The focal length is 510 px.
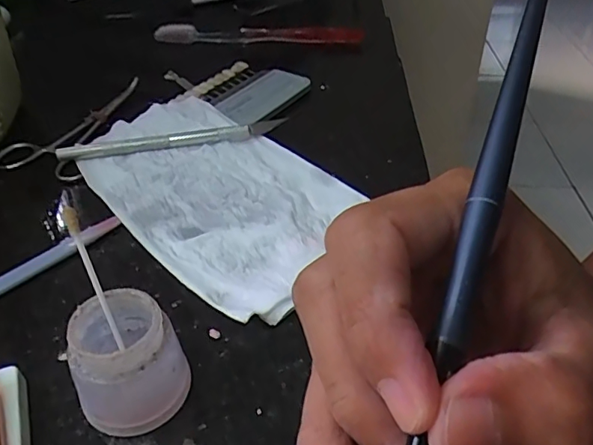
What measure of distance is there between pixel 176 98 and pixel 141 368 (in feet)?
0.76

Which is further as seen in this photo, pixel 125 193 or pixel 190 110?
pixel 190 110

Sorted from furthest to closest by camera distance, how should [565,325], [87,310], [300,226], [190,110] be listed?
[190,110]
[300,226]
[87,310]
[565,325]

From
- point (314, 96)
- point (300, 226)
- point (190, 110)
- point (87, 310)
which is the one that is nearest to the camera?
point (87, 310)

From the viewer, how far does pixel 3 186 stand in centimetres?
30.4

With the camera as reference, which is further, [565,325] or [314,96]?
[314,96]

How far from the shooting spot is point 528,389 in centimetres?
10.1

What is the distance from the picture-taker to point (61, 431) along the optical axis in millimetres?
185

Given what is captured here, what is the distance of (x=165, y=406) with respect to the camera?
0.603 feet

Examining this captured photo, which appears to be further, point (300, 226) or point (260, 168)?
point (260, 168)

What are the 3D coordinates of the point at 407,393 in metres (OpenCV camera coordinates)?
(0.022, 0.034, 0.101)

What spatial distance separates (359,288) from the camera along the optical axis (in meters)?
0.11

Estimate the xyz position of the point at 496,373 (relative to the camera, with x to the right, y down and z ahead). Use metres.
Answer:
(0.041, 0.031, 0.104)

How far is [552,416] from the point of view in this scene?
0.322 feet

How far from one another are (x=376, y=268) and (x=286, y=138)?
247mm

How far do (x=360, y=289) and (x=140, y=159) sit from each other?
0.23 m

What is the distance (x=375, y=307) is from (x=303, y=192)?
0.601 ft

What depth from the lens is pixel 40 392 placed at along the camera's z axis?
0.20 meters

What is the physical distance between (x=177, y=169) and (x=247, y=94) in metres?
0.10

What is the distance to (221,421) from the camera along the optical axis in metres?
0.19

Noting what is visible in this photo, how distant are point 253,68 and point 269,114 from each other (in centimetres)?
8.0

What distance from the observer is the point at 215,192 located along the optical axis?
29.0 centimetres

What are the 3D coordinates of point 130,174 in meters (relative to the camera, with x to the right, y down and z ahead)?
(-0.096, -0.027, 0.296)
